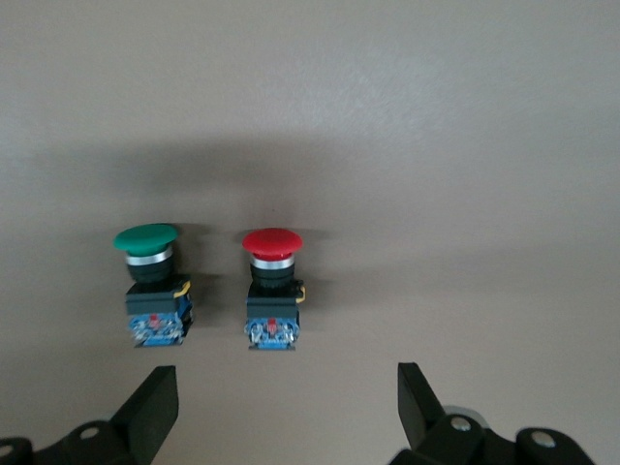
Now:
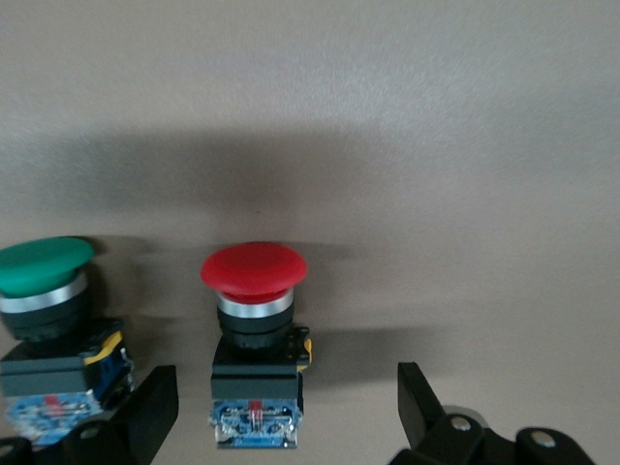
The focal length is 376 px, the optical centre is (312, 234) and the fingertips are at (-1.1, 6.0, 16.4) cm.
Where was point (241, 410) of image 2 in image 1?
[263, 325]
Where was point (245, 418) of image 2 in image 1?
[265, 330]
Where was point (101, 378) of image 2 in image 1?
[179, 308]
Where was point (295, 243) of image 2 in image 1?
[296, 229]
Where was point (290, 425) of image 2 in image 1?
[291, 336]
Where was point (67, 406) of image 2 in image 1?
[162, 321]
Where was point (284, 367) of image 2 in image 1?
[289, 299]
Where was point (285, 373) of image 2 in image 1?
[289, 303]
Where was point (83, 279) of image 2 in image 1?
[170, 249]
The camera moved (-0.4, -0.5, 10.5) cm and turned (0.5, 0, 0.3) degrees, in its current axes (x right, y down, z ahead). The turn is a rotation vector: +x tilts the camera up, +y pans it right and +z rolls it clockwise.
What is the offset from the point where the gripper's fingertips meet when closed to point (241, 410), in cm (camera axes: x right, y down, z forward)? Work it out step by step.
In image 1: (263, 325)
Lens distortion: small
Without the rotation = (263, 325) rotated by (-0.5, 0, -0.3) degrees = (263, 329)
Disparity in y = 329 - 410 = -81 px
Pixels from centre = 329 - 234 = 95 px
Depth = (focal length * move down - pixels from centre * move ahead) / disparity = (376 * (-0.5) - 95 * 10.5) / (-81) = (-188 - 997.5) / (-81) = -1185.5 / (-81) = 14.6 cm
Right of the camera = (x - centre x) * depth / focal length = (241 - 312) * 14.6 / 376 = -2.8 cm
Down from the camera = (y - centre y) * depth / focal length = (410 - 234) * 14.6 / 376 = 6.8 cm
Offset = (right, down, depth) - fingertips = (-2.8, 6.8, 14.6) - (-1.1, 6.0, 16.4) = (-1.7, 0.8, -1.8) cm
Between the fingers? yes
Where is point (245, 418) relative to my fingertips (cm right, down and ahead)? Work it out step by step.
In image 1: (265, 330)
Lens distortion: small
Without the rotation = (265, 330) rotated by (-0.5, 0, -0.3) degrees = (265, 334)
Disparity in y = 334 - 418 = -84 px
Pixels from centre = 334 - 234 = 100 px
Depth = (focal length * move down - pixels from centre * move ahead) / disparity = (376 * (-0.5) - 100 * 10.5) / (-84) = (-188 - 1050) / (-84) = -1238 / (-84) = 14.7 cm
Right of the camera = (x - centre x) * depth / focal length = (245 - 312) * 14.7 / 376 = -2.6 cm
Down from the camera = (y - centre y) * depth / focal length = (418 - 234) * 14.7 / 376 = 7.2 cm
Offset = (right, down, depth) - fingertips = (-2.6, 7.2, 14.7) - (-1.1, 6.0, 16.4) = (-1.5, 1.2, -1.7) cm
Between the fingers? maybe
